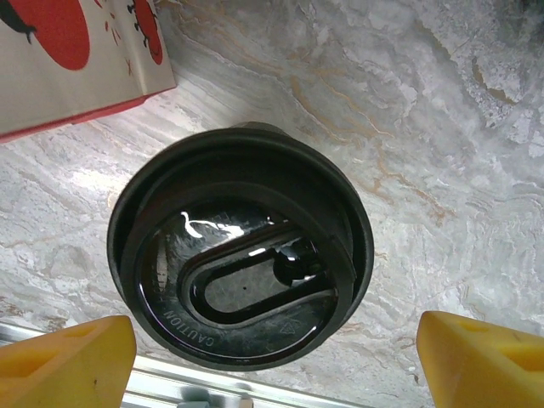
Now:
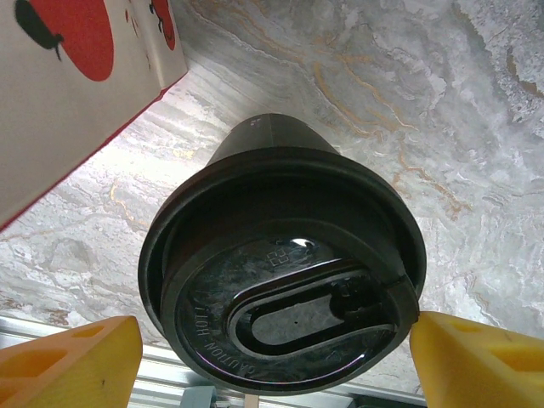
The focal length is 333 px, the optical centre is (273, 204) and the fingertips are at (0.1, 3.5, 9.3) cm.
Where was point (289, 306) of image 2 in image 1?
[236, 271]
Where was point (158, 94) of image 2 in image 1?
[138, 97]
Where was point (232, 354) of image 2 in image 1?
[190, 324]
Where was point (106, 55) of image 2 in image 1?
[81, 51]
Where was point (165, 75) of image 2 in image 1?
[148, 83]
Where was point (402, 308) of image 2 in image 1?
[336, 268]
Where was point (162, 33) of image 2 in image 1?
[148, 48]
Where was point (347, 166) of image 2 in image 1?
[286, 141]
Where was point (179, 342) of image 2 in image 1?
[140, 310]
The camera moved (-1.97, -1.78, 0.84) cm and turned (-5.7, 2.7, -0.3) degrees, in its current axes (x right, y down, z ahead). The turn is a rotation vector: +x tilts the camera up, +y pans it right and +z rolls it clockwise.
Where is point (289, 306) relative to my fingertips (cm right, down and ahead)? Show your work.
Same point in image 1: (236, 271)
Lens distortion: small
Without the rotation = (236, 271) rotated by (5.7, -2.7, 0.3) degrees = (220, 237)
Parallax in x = 220 - 289 = -69 px
Pixels from centre = 220 - 273 = -53 px
Depth = (focal length × move right - pixels from centre × move ahead) / parallax = (333 × (-1.97) - (-53) × 0.84) / (-69) = (-656.01 - (-44.52)) / (-69) = -611.49 / (-69) = 8.9 cm
Right of the camera = (x - centre x) × depth / focal length = (289 - 273) × 8.9 / 333 = 0.4 cm
Down from the camera = (y - centre y) × depth / focal length = (306 - 204) × 8.9 / 333 = 2.7 cm
From the fingertips = (right, down, depth) - fingertips = (0.4, 2.7, 8.9) - (0.1, 3.5, 9.3) = (0.3, -0.8, -0.4) cm
Between the fingers? yes
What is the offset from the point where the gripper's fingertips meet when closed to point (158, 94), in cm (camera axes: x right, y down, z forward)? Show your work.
Same point in image 1: (138, 97)
Lens distortion: small
Without the rotation = (138, 97) rotated by (5.7, -2.7, 0.3) degrees = (114, 56)
Parallax in x = 114 - 158 = -44 px
Pixels from centre = 114 - 273 = -159 px
Depth = (focal length × move right - pixels from centre × move ahead) / parallax = (333 × (-1.97) - (-159) × 0.84) / (-44) = (-656.01 - (-133.56)) / (-44) = -522.45 / (-44) = 11.9 cm
Right of the camera = (x - centre x) × depth / focal length = (158 - 273) × 11.9 / 333 = -4.1 cm
Down from the camera = (y - centre y) × depth / focal length = (94 - 204) × 11.9 / 333 = -3.9 cm
From the fingertips = (right, down, depth) - fingertips = (-4.1, -3.9, 11.9) - (0.1, 3.5, 9.3) = (-4.2, -7.4, 2.6) cm
Between the fingers? no
